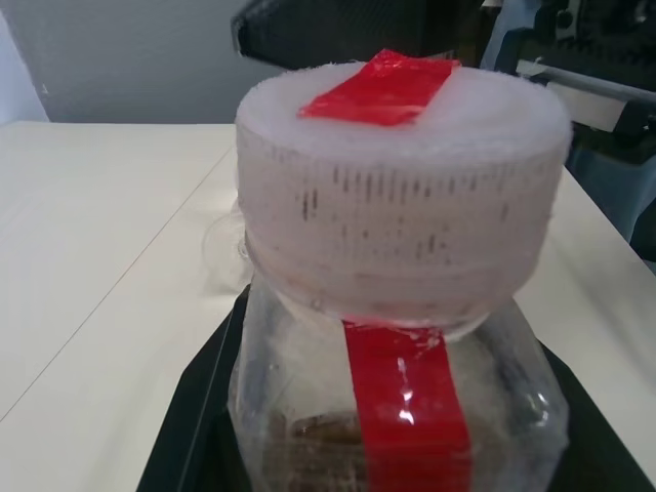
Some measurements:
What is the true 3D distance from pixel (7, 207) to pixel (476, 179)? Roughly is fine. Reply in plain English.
About 469mm apart.
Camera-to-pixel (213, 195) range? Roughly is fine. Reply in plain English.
396mm or so.
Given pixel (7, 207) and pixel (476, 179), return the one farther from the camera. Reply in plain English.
Pixel (7, 207) is the farther one.
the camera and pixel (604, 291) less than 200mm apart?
Nope.
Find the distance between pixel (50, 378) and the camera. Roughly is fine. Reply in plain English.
228mm from the camera.
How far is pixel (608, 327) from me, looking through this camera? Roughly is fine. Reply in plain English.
About 259mm from the camera.
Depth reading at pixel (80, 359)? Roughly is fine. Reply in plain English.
It's roughly 239mm from the lens.
